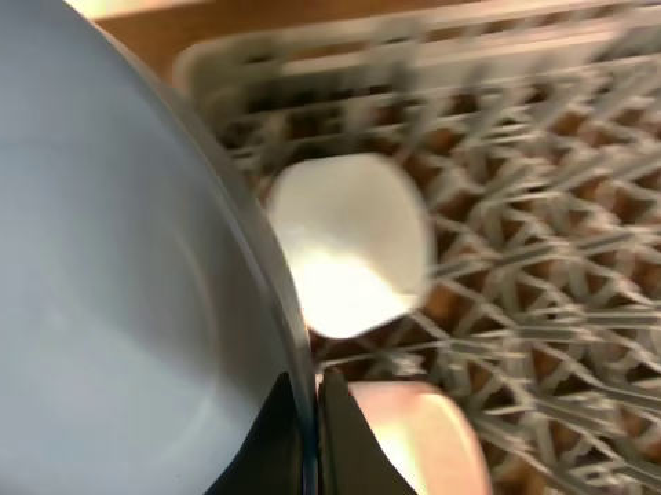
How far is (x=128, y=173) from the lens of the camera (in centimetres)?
11.1

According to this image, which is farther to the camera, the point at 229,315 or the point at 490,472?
the point at 490,472

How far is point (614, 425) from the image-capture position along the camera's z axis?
345 millimetres

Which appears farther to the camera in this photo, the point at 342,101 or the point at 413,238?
the point at 342,101

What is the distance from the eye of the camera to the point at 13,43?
10.3 cm

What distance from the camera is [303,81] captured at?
33.2 centimetres

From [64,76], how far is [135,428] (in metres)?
0.098

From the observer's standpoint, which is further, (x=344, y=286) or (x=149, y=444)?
(x=344, y=286)

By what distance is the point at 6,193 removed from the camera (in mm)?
115

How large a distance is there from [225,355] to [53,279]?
0.176 feet

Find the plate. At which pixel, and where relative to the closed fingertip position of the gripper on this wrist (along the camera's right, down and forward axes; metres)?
(44, 277), offset (-0.074, -0.026, 0.025)

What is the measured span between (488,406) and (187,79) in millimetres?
313

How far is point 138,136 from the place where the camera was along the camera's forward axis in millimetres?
107

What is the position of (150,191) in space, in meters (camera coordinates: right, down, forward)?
(-0.046, -0.014, 0.111)

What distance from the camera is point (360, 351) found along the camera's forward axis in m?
0.337

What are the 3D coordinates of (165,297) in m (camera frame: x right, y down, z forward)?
(-0.044, 0.014, 0.117)

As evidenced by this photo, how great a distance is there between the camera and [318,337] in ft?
1.107

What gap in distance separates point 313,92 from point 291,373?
0.980ft
